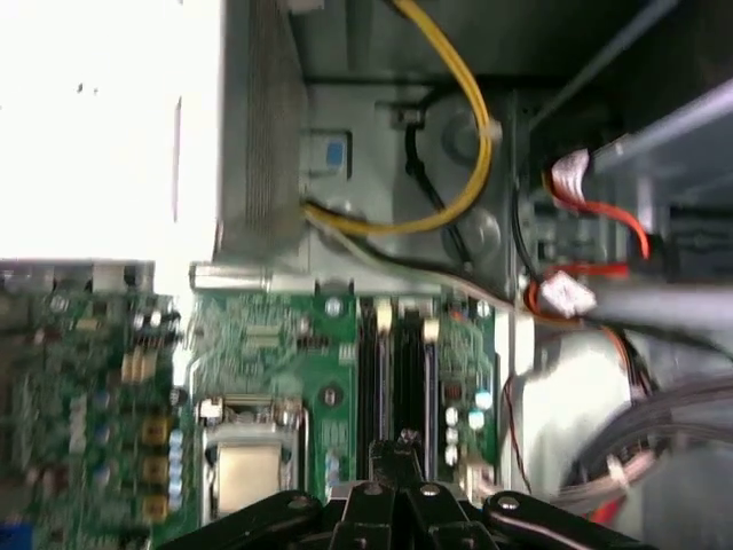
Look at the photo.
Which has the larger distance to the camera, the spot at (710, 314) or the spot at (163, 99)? spot at (710, 314)
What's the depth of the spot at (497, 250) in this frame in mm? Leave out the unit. 233
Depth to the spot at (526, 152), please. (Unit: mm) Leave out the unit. 229
